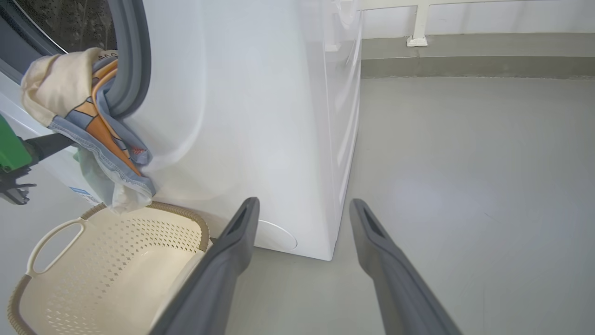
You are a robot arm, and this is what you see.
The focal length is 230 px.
### Which of the spot at (133, 302) and the spot at (434, 133) is at the front, depth-wise?
The spot at (133, 302)

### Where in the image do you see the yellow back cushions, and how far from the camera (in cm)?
Not in view

### Where in the image do you see the washing machine, and how far from the camera (in cm)?
(260, 117), 19 centimeters

